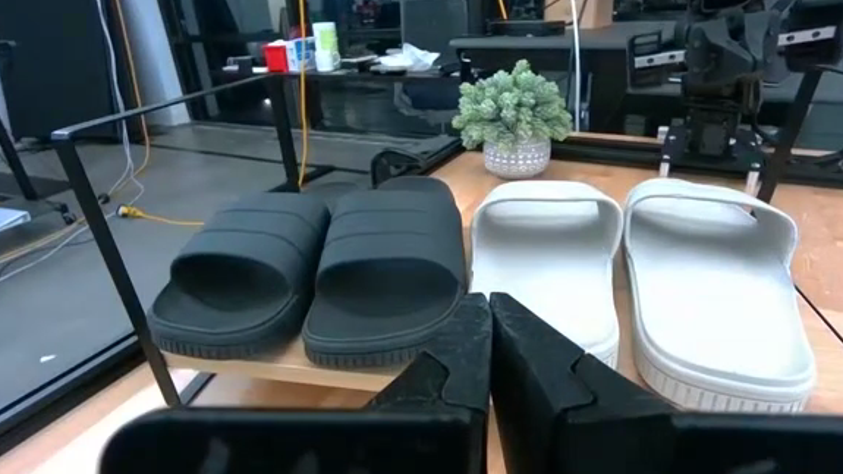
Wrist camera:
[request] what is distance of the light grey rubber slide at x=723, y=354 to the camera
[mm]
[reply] 229 mm
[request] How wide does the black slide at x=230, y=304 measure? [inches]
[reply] 3.3 in
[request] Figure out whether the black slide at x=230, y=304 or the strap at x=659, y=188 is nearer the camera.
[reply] the black slide
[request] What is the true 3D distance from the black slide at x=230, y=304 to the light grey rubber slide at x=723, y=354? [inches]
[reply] 10.4 in
